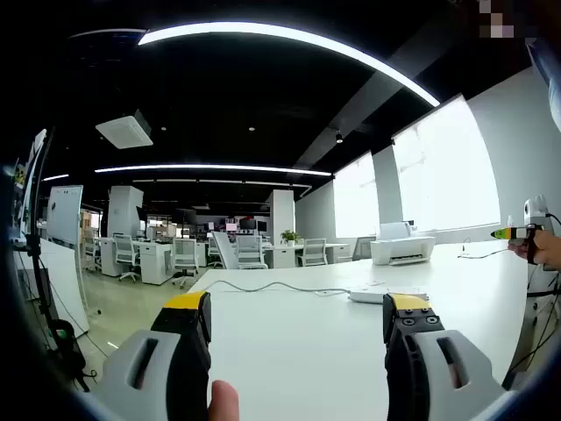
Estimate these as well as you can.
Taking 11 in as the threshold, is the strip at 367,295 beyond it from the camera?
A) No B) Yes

B

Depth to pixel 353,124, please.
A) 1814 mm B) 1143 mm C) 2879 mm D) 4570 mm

C

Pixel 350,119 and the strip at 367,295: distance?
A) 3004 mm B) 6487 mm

A

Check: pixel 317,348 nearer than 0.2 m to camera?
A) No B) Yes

A

